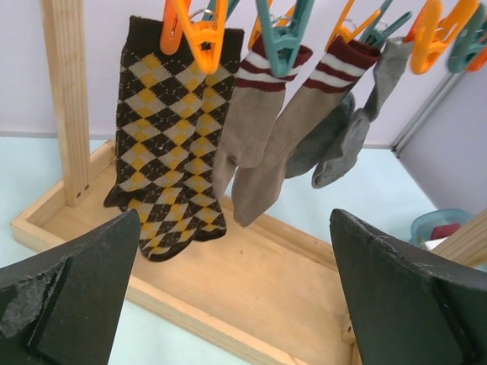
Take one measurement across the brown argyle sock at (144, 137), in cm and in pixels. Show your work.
True size ≈ 7.1 cm
Edge pixels: (116, 136), (191, 141)
Apparent size = √((191 - 116)² + (141 - 136)²) = 75 px
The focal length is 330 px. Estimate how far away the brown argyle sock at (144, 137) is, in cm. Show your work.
Depth = focal length · true size / apparent size = 330 · 7.1 / 75 = 31.2 cm
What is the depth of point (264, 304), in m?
0.539
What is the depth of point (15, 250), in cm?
49.6
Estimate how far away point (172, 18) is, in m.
0.222
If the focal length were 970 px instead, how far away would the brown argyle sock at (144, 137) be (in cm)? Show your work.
Depth = focal length · true size / apparent size = 970 · 7.1 / 75 = 91.8 cm
